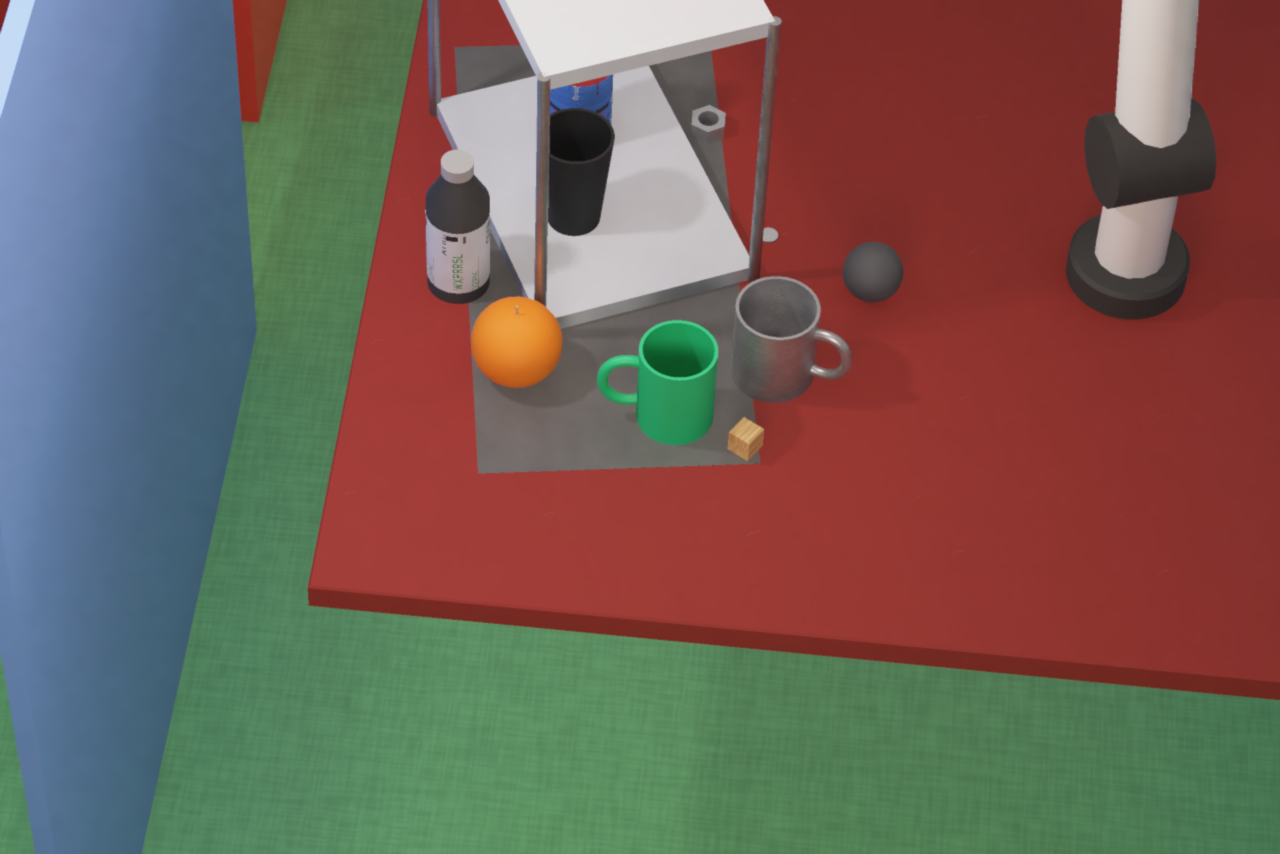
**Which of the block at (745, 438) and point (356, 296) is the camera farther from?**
point (356, 296)

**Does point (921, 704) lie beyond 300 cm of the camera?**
yes

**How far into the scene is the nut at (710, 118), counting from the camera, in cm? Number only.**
357

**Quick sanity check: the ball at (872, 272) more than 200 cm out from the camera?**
yes

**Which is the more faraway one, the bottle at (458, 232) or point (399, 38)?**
point (399, 38)

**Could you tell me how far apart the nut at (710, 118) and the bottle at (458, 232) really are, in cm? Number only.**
35

